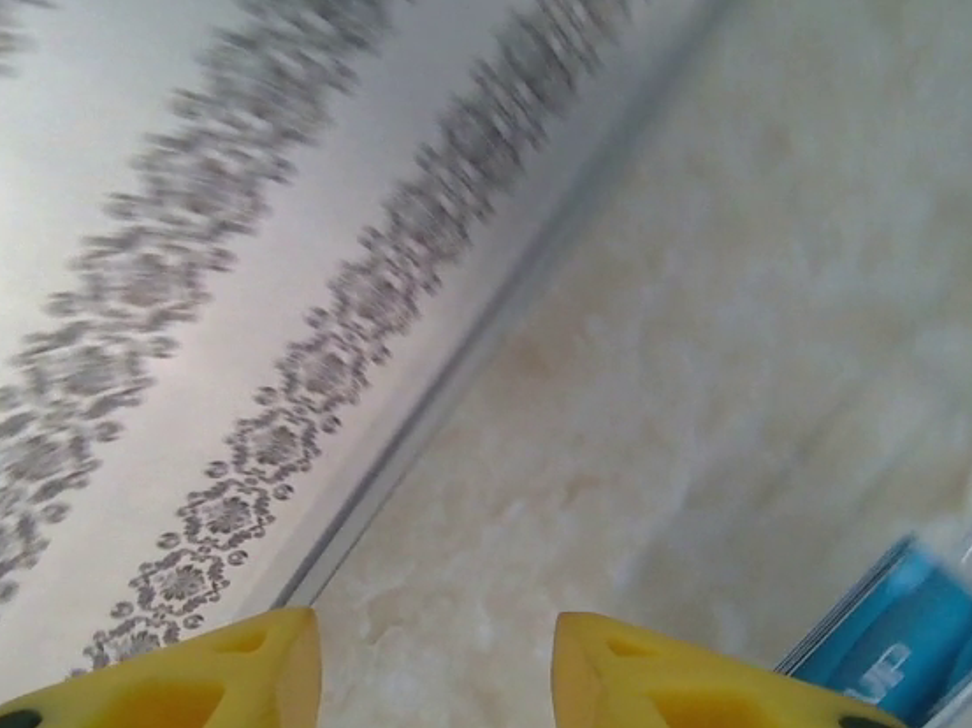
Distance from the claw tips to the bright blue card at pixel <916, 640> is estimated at 17.8 centimeters.
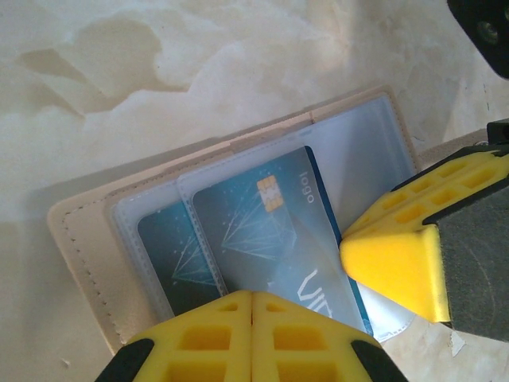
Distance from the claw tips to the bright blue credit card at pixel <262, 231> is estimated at 2.6 centimeters.
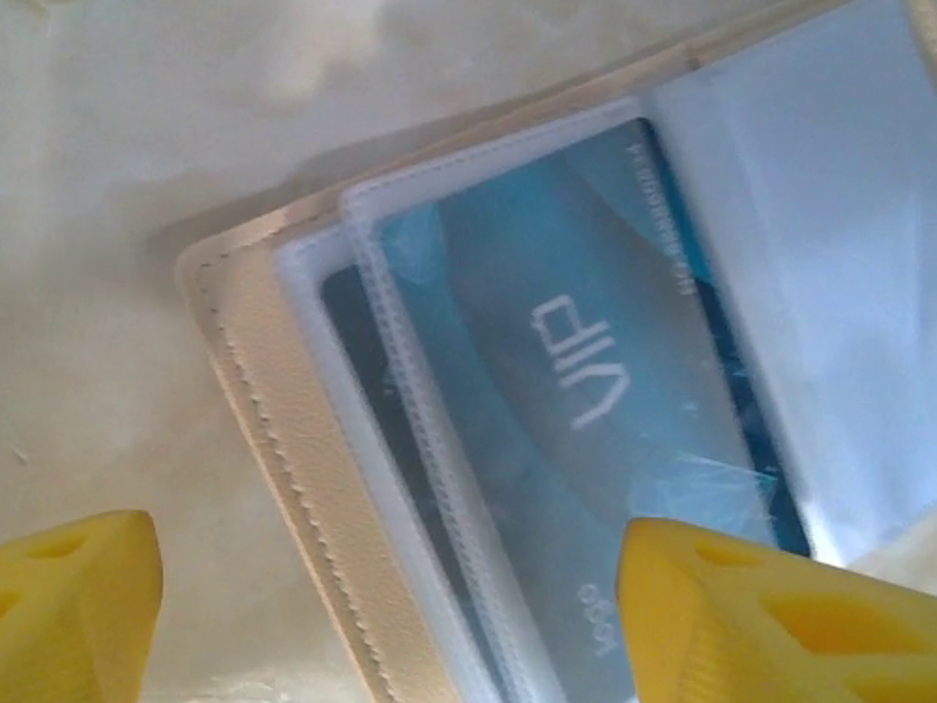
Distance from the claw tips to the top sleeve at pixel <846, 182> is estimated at 11.6 centimeters.
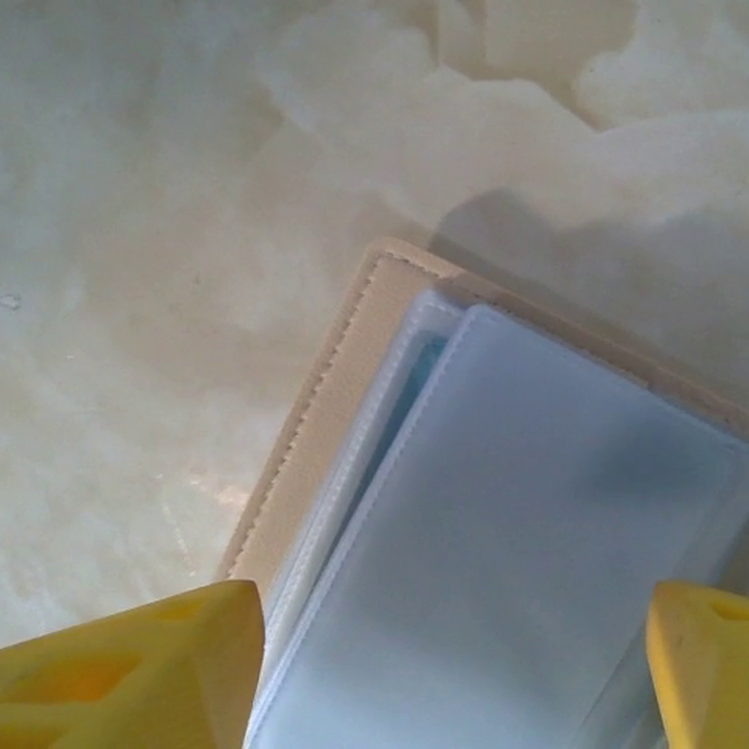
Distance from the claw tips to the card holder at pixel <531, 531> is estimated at 2.3 centimeters.
